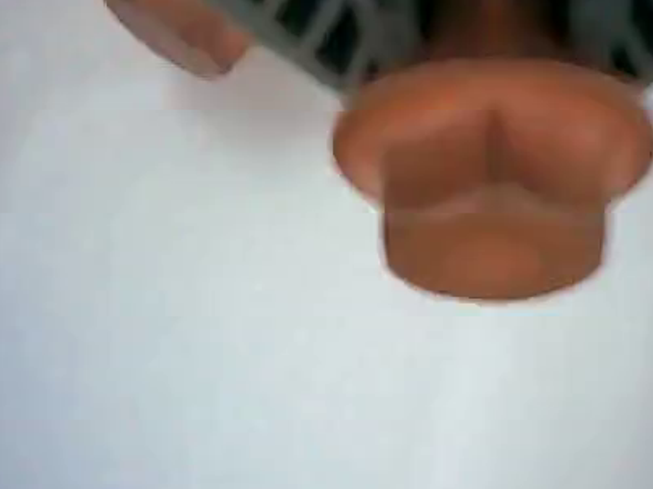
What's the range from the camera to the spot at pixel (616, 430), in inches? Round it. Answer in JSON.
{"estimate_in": 7}
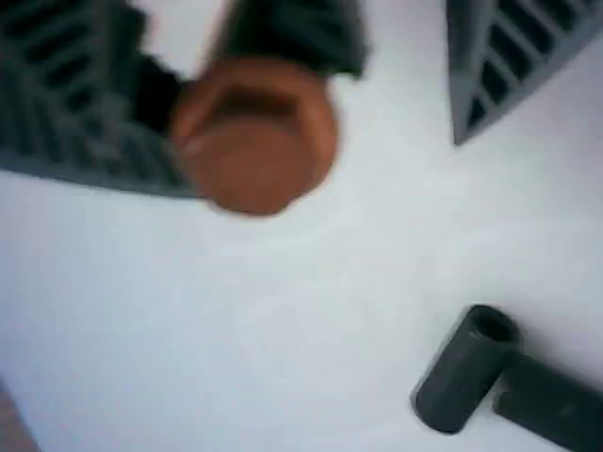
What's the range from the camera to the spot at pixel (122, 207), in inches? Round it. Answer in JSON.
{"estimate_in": 8}
